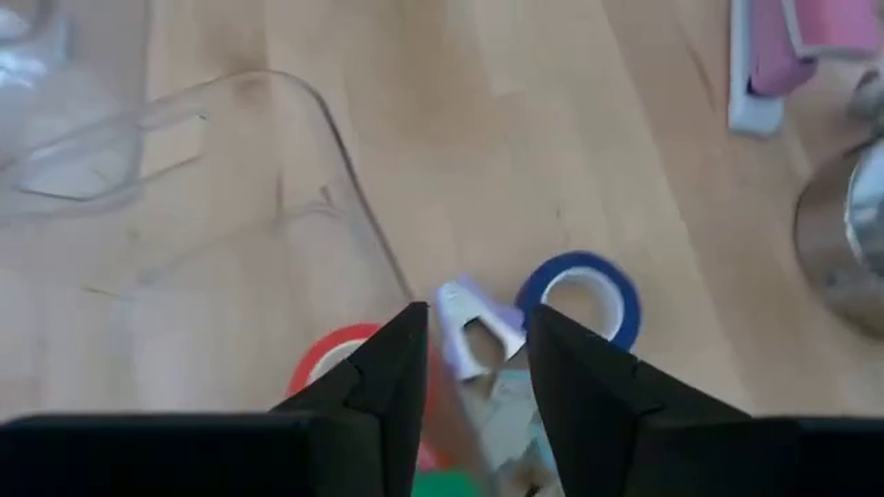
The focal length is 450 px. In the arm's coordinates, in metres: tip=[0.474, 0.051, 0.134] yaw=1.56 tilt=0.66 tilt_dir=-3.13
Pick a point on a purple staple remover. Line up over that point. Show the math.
Purple staple remover: pixel (464, 305)
Spot straight below the gripper: (464, 358)
Offset right in the picture ~ 0.001 m
Offset up in the picture ~ 0.028 m
Picture right, in the arm's axes = (cos(yaw), sin(yaw)) = (cos(1.56), sin(1.56)) = (0.011, 1.000)
Picture up, in the arm's axes = (-sin(yaw), cos(yaw)) = (-1.000, 0.011)
Move = offset right * picture right + offset up * picture up = 0.001 * (0.011, 1.000) + 0.028 * (-1.000, 0.011) = (-0.028, 0.001) m
Target = tip + move = (0.474, 0.051) + (-0.028, 0.001) = (0.446, 0.052) m
Distance to move = sqrt((-0.028)**2 + 0.001**2) = 0.028 m
Already lined up (within 0.02 m)? 0.028 >= 0.02, so no
